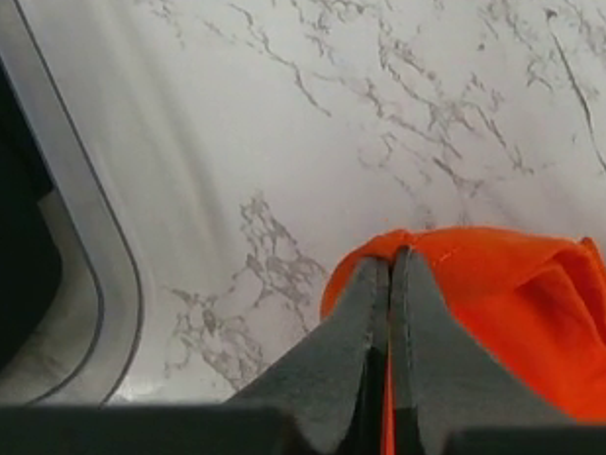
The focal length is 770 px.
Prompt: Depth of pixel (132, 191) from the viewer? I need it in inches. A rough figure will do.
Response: Approx. 13 inches.

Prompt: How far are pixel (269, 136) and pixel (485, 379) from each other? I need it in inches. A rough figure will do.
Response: Approx. 10 inches.

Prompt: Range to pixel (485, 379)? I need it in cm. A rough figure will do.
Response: Approx. 9 centimetres.

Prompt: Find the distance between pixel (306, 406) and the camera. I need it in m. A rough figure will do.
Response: Approx. 0.08 metres.

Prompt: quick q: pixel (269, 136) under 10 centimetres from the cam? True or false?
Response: False.

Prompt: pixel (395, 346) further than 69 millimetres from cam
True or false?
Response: True.

